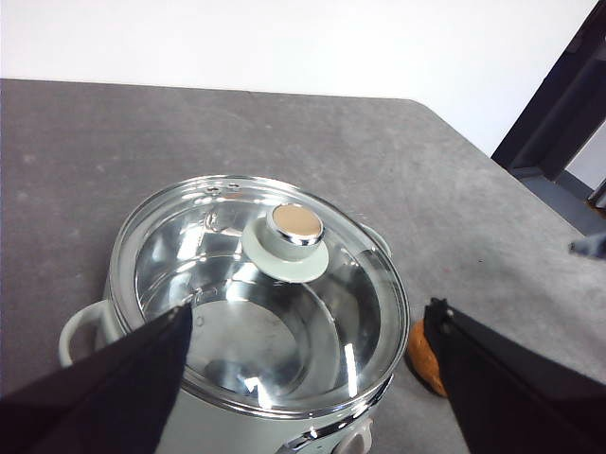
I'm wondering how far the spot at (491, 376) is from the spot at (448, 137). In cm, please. Approx. 104.7 centimeters.
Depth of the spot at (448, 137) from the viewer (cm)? Approx. 106.3 centimeters.
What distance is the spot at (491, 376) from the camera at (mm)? Approx. 93 millimeters.
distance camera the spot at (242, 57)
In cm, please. Approx. 83.4 centimeters.
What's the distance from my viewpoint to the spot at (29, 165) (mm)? Approx. 535 millimeters.
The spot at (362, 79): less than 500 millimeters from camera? No.
